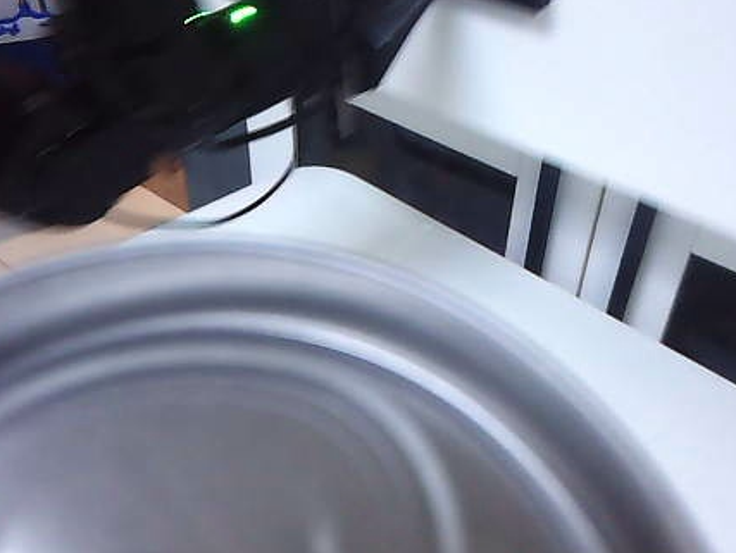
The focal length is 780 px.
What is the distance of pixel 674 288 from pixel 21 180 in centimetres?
43.1

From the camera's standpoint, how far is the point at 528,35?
0.462m

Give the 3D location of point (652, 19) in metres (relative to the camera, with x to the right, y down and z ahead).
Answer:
(0.146, -0.132, 0.402)

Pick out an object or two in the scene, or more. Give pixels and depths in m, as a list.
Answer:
- white table (642, 403): 0.488 m

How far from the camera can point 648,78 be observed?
1.373 ft

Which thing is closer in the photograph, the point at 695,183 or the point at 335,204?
the point at 695,183

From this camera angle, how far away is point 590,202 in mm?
574

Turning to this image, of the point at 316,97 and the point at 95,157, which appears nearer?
the point at 95,157

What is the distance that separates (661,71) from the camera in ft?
1.351

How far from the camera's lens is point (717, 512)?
1.403 ft

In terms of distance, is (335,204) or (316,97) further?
(335,204)

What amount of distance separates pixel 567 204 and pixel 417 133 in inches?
5.96

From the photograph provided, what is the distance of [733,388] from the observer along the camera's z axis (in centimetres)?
50.1

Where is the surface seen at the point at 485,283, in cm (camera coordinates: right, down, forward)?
(8.7, 0.5, 57.7)

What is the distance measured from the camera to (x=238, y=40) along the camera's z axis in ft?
1.309

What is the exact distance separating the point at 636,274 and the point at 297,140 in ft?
1.179

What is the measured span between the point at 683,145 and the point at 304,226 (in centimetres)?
30.3

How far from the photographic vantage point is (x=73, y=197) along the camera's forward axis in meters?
0.368
